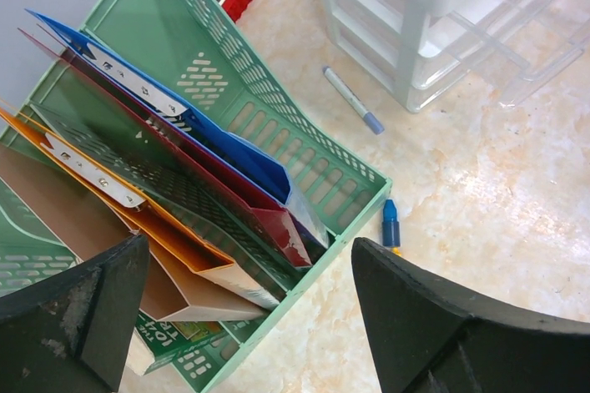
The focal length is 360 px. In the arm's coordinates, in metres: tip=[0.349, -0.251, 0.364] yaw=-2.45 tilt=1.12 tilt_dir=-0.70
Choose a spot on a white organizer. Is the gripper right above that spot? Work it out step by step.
White organizer: at (419, 64)
Spot straight below the gripper: (340, 270)
Gap right in the image ≈ 0.102 m
Gap up in the image ≈ 0.196 m
Image right, in the arm's axes = (cos(yaw), sin(yaw)) = (cos(-2.45), sin(-2.45)) = (-0.770, -0.638)
Image up, in the arm's axes = (-sin(yaw), cos(yaw)) = (0.638, -0.770)
Move = gap right · image right + gap up · image up = 0.102 · (-0.770, -0.638) + 0.196 · (0.638, -0.770) = (0.047, -0.216) m
Goal = tip + move = (0.349, -0.251) + (0.047, -0.216) = (0.396, -0.467) m
Length of the move = √(0.047² + (-0.216)²) = 0.221 m
Lined up (within 0.02 m)? 0.221 ≥ 0.02, so no
